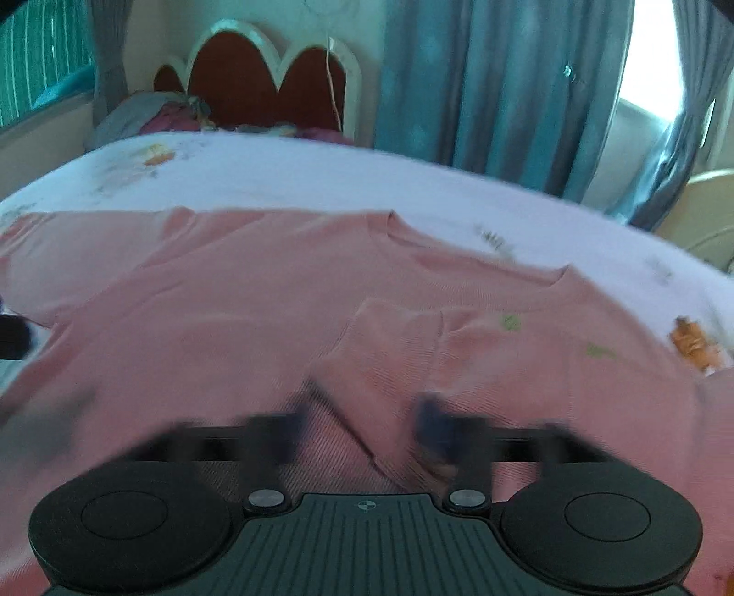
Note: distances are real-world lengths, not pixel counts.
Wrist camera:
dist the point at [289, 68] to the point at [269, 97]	18.0 cm.
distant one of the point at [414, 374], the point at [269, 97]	The point at [269, 97].
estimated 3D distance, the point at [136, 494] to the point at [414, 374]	15.1 cm.
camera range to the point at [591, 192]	101.1 cm.
